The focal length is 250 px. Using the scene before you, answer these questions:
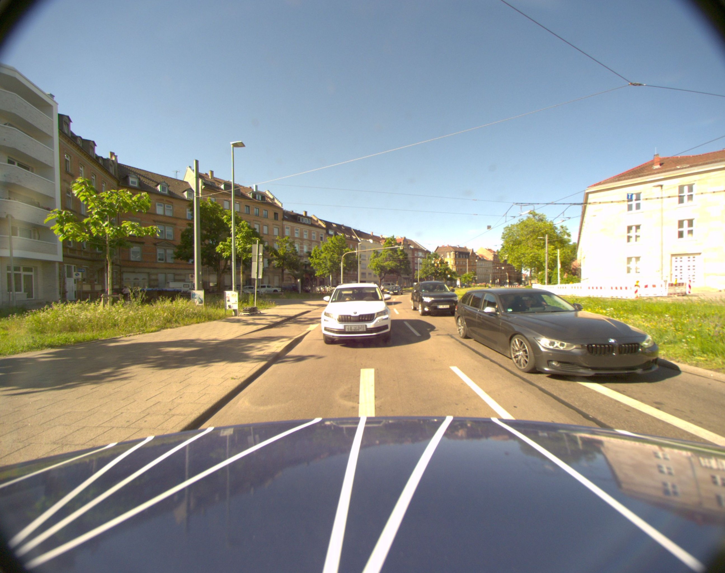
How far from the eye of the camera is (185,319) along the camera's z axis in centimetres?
1030

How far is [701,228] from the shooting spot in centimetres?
2535

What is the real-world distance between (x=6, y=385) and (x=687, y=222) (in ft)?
154

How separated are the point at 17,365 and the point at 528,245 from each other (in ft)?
237

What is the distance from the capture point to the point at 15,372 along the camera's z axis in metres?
4.65

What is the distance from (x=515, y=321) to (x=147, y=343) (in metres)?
9.25

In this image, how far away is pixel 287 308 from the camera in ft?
61.0

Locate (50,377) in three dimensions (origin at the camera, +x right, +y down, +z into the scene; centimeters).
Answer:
(-548, 154, 446)

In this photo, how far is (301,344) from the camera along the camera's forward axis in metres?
7.69

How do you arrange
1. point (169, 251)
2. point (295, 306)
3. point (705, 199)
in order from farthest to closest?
point (169, 251) > point (705, 199) > point (295, 306)

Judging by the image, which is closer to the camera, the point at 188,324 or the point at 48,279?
the point at 188,324

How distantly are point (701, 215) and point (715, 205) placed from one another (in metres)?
1.16

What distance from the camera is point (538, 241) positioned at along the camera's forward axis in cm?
5471

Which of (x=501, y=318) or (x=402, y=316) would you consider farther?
(x=402, y=316)

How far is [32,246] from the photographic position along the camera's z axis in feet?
68.9

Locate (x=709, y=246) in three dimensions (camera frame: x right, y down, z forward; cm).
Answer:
(3408, -427, 2509)

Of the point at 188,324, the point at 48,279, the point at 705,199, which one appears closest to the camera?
the point at 188,324

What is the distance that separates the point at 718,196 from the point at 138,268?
68.7 m

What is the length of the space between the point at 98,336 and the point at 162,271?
39544 millimetres

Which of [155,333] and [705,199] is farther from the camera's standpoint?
[705,199]

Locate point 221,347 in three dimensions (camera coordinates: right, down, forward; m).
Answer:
(-3.86, 1.58, 6.90)

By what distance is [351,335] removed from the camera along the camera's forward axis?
6.04m

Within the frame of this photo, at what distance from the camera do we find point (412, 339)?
307 inches
